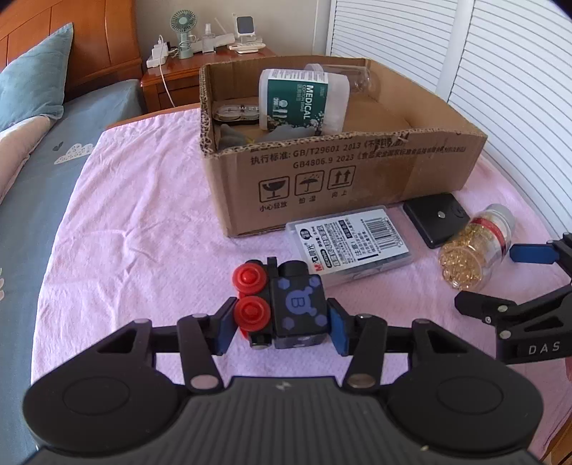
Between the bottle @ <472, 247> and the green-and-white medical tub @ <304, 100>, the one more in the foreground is the bottle.
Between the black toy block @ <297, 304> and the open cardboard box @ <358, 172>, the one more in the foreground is the black toy block.
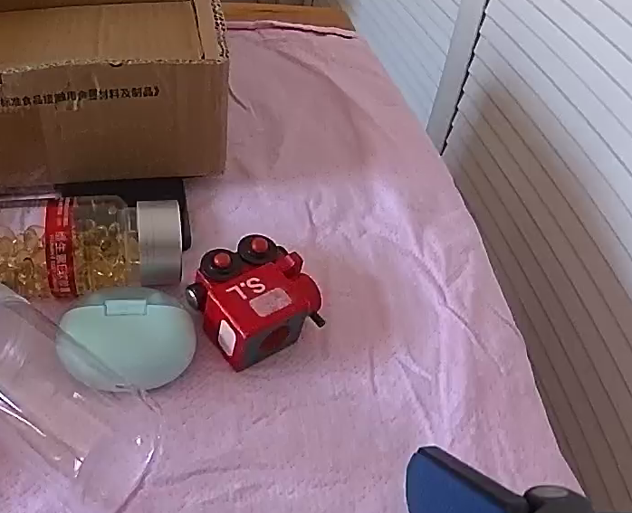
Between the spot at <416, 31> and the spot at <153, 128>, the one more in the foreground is the spot at <153, 128>.
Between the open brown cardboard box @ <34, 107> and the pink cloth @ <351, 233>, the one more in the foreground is the open brown cardboard box.
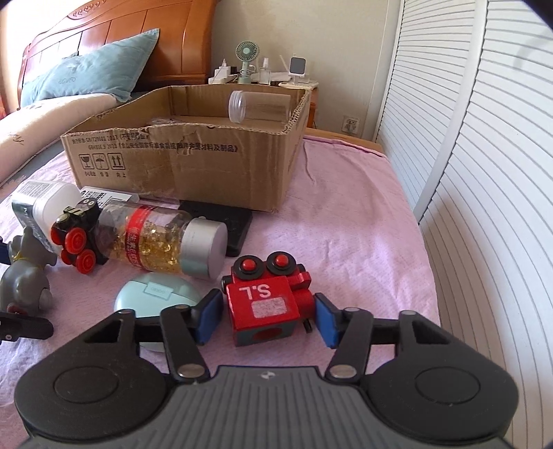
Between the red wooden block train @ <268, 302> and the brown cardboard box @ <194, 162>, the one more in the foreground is the red wooden block train.
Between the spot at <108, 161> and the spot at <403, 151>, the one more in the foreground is the spot at <108, 161>.
